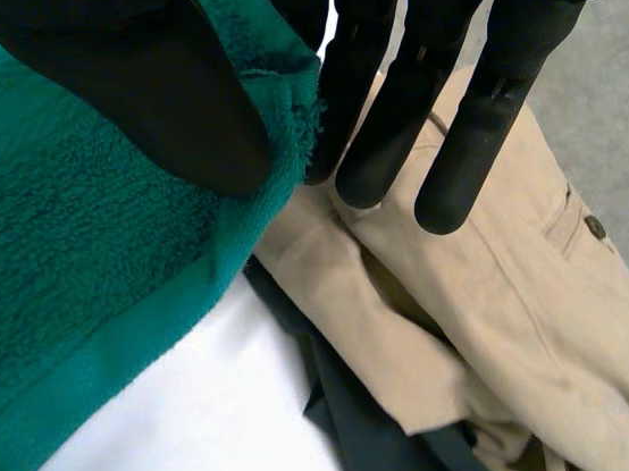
the spot at (279, 242) distance to camera (metres): 0.205
the spot at (534, 193) range from camera (metres): 0.242
nearer item, the spot at (492, 99) vs the spot at (393, 215): spot at (492, 99)
further back: the spot at (470, 181) or the spot at (263, 436): spot at (263, 436)
depth to the spot at (628, 425) (metres): 0.192
the spot at (492, 99) distance from the spot at (393, 215) (metres): 0.079
